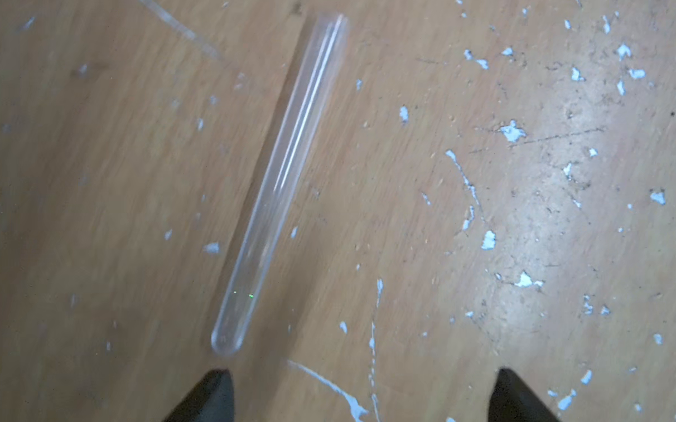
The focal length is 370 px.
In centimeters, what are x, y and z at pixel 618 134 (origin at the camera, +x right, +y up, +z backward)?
(13.8, 3.5, -17.5)

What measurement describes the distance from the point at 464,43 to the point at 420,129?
0.044 metres

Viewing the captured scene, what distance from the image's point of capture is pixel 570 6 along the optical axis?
0.170m

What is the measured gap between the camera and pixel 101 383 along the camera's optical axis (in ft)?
0.600

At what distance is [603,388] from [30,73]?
30.3cm

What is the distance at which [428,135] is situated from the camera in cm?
17.5

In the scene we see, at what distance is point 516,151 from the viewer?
176 mm

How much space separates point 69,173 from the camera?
0.575ft

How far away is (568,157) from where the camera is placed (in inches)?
6.93

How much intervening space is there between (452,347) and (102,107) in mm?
193

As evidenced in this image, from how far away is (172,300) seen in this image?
0.591ft

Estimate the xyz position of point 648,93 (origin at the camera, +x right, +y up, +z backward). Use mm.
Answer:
(153, 54, -174)

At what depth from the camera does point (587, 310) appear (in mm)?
183

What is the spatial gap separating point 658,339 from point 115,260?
0.263 meters
